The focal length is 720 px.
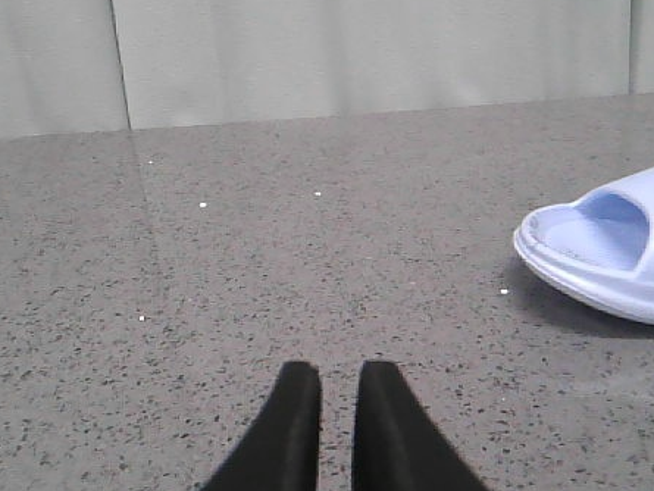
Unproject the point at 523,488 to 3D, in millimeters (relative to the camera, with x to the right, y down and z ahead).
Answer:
(59, 73, 222)

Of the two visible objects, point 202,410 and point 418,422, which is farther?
point 202,410

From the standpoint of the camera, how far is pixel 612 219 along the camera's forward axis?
13.91 inches

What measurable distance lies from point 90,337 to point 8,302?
0.063m

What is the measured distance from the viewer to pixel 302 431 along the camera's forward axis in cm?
9.0

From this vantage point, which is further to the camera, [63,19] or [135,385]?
[63,19]

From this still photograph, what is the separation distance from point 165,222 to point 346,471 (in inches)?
9.38

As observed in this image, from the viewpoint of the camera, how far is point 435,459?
0.086m

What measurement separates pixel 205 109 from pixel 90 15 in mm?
117

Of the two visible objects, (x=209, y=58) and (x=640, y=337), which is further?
(x=209, y=58)

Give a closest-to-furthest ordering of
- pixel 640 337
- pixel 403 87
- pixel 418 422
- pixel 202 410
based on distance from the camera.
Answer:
1. pixel 418 422
2. pixel 202 410
3. pixel 640 337
4. pixel 403 87

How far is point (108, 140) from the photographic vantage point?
60.6 cm

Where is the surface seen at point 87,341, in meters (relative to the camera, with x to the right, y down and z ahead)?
(-0.103, 0.041, 0.319)

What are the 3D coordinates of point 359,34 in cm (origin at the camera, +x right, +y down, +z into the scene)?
(2.8, -18.2, 61.6)

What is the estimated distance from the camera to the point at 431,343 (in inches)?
11.68

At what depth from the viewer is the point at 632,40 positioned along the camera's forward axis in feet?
2.016

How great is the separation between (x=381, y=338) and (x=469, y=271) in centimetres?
7.1

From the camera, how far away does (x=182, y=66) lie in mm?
605

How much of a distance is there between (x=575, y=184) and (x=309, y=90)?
26.7 cm

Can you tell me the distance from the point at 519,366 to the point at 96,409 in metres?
0.159

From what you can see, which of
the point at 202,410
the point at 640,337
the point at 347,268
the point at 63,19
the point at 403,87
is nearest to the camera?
the point at 202,410

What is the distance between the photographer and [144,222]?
43.5 centimetres

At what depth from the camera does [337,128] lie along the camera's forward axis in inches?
23.28
